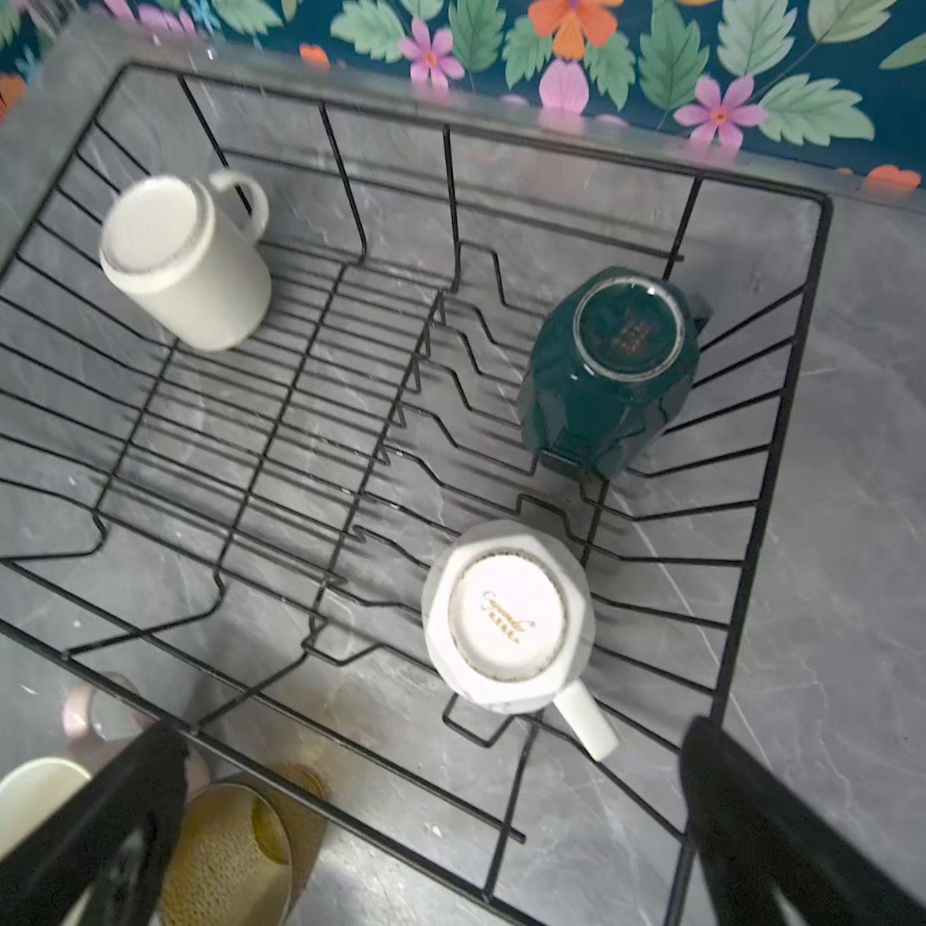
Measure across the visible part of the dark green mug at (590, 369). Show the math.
Actual size ≈ 7.1 cm
Edge pixels: (532, 349), (686, 402)
Size in the image = √((686 - 532)² + (402 - 349)²) = 163 px
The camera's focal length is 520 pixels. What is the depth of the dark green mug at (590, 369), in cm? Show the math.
Distance from the camera = focal length × actual size / size in the image = 520 × 7.1 / 163 = 22.7 cm
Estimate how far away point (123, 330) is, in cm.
44.5
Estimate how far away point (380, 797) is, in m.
0.319
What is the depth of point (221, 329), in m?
0.372
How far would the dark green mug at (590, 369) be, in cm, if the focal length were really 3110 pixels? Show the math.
Distance from the camera = focal length × actual size / size in the image = 3110 × 7.1 / 163 = 135.5 cm
